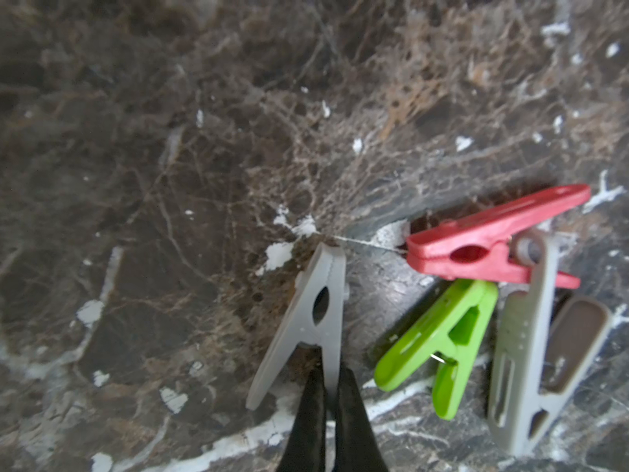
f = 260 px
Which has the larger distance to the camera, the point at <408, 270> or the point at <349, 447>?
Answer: The point at <408, 270>.
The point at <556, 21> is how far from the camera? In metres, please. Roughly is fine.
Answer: 0.07 meters.
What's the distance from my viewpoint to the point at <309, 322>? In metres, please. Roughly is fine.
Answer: 0.08 meters.
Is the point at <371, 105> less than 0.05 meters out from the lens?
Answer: No.
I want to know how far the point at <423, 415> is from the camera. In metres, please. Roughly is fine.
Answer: 0.10 meters.
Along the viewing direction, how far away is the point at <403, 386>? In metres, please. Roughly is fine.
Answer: 0.10 meters.
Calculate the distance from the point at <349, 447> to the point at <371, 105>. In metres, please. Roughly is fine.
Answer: 0.09 meters.
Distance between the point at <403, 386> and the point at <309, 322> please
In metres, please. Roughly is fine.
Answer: 0.05 meters.
